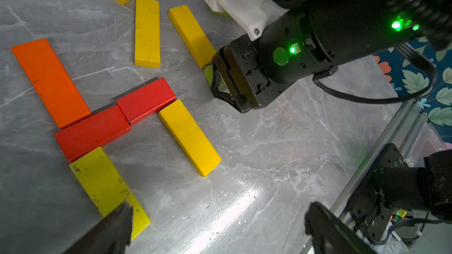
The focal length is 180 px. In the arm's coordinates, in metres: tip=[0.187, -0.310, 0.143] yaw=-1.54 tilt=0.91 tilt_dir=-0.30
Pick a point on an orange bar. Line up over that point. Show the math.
Orange bar: pixel (50, 79)
Going straight down, the gripper lands at: (179, 196)
Gap right in the picture ≈ -0.141 m
Gap up in the picture ≈ 0.104 m
Picture right, in the arm's axes = (cos(yaw), sin(yaw)) = (cos(-1.54), sin(-1.54)) = (0.031, -1.000)
Picture up, in the arm's axes = (-sin(yaw), cos(yaw)) = (1.000, 0.031)
Move = gap right * picture right + gap up * picture up = -0.141 * (0.031, -1.000) + 0.104 * (1.000, 0.031) = (0.100, 0.144) m
Goal = tip + move = (0.187, -0.310) + (0.100, 0.144) = (0.287, -0.166) m
Distance to move = sqrt(0.100^2 + 0.144^2) = 0.175 m
Lined up already (within 0.02 m)? 0.175 >= 0.02, so no
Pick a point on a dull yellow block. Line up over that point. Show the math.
Dull yellow block: pixel (199, 45)
Going straight down, the gripper lands at: (179, 196)
Gap right in the picture ≈ 0.008 m
Gap up in the picture ≈ 0.188 m
Picture right, in the arm's axes = (cos(yaw), sin(yaw)) = (cos(-1.54), sin(-1.54)) = (0.031, -1.000)
Picture up, in the arm's axes = (-sin(yaw), cos(yaw)) = (1.000, 0.031)
Move = gap right * picture right + gap up * picture up = 0.008 * (0.031, -1.000) + 0.188 * (1.000, 0.031) = (0.188, -0.002) m
Goal = tip + move = (0.187, -0.310) + (0.188, -0.002) = (0.375, -0.312) m
Distance to move = sqrt(0.188^2 + (-0.002)^2) = 0.188 m
Lined up already (within 0.02 m)? 0.188 >= 0.02, so no
